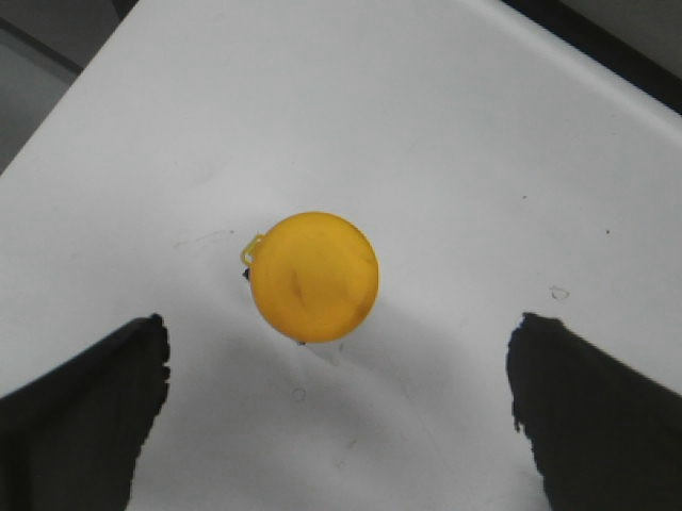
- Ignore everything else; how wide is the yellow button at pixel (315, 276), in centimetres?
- Around 3.9 cm across.
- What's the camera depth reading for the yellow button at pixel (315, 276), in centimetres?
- 15.3 cm from the camera.
